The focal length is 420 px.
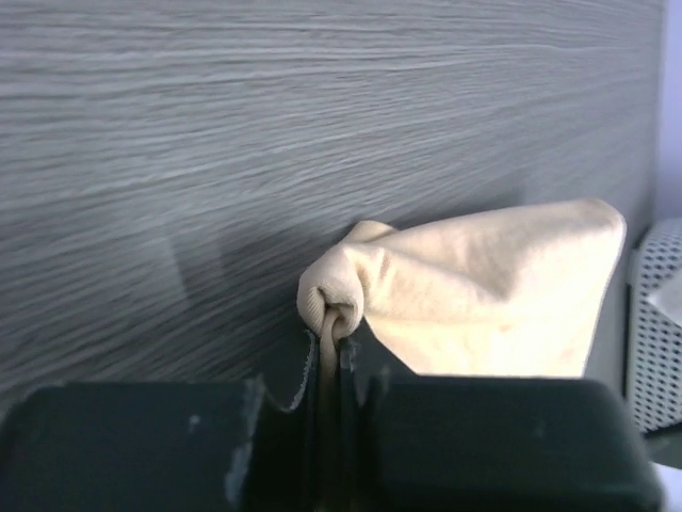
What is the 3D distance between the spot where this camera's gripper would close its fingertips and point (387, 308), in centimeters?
2.3

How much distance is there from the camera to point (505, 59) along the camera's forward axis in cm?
24.0

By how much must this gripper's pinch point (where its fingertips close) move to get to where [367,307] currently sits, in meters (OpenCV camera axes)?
(0.013, 0.000, 0.004)

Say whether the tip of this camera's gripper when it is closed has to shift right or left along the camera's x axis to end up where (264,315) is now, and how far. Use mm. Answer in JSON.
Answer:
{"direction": "left", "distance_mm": 22}

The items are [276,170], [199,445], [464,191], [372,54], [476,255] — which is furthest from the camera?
[464,191]

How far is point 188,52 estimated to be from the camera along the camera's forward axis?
0.113m

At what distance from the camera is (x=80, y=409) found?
0.032 metres

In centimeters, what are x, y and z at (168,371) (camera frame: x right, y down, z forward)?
(-4.9, 3.2, 11.7)

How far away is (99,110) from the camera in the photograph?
0.326 ft

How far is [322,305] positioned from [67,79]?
82mm

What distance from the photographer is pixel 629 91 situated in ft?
1.451

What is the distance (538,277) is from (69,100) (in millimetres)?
189

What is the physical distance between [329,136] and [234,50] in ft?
0.141

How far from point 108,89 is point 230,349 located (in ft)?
0.258

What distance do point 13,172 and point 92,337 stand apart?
0.041 metres

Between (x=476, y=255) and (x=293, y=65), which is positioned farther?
(x=476, y=255)

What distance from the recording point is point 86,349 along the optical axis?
10.2 centimetres

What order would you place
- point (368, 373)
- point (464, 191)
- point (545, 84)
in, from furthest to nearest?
point (545, 84)
point (464, 191)
point (368, 373)

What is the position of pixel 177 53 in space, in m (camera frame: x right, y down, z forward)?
(-0.044, -0.055, 0.111)

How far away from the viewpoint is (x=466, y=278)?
0.595ft

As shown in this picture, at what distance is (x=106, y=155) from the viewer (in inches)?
3.99

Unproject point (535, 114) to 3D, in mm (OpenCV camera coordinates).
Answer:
(128, -95, 275)

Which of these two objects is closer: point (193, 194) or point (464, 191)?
point (193, 194)

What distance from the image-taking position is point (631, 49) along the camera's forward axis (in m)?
0.436

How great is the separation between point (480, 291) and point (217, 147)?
0.122 meters

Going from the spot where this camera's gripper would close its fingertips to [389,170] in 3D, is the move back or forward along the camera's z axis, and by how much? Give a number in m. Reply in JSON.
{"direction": "forward", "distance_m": 0.026}

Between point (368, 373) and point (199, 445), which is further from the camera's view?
point (368, 373)
